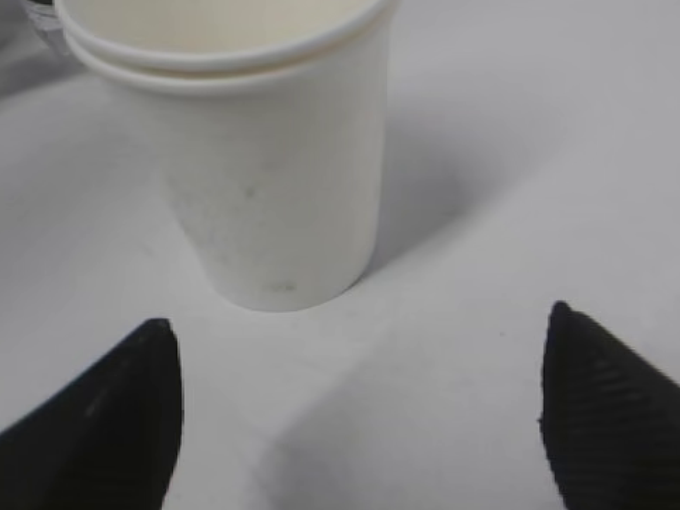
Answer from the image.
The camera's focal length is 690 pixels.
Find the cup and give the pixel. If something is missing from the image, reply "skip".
<245, 114>
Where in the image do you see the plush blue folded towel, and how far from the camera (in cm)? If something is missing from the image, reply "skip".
skip
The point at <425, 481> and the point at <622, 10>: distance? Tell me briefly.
Around 22.6 centimeters.
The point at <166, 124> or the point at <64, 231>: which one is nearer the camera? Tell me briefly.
The point at <166, 124>, I think.
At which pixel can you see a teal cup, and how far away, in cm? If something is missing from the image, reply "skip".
skip
